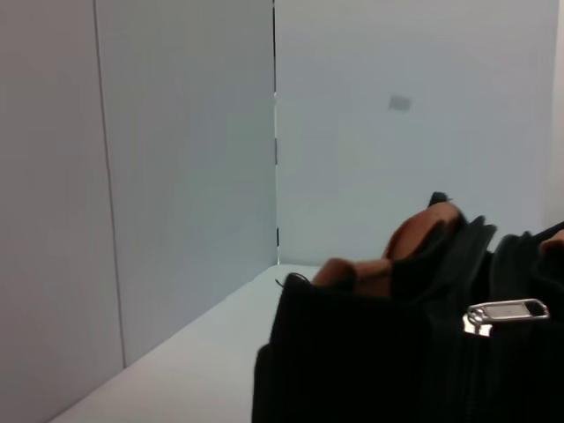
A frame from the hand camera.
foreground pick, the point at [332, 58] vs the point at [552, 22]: The point at [552, 22].
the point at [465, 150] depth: 787mm.
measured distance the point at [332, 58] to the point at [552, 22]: 300mm.
